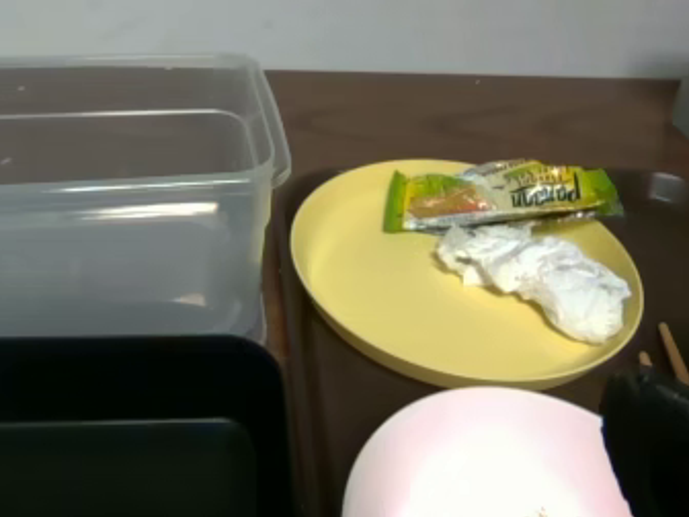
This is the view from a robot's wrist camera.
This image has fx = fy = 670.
Q: Suppose a robot drags the green-and-yellow wrapper a little to the left. Relative to the image, is that toward the centre or away from the centre?
A: toward the centre
Q: Which way does the black tray at (130, 425) travel if it's shoved inward, toward the photo's middle, left or right?
A: right
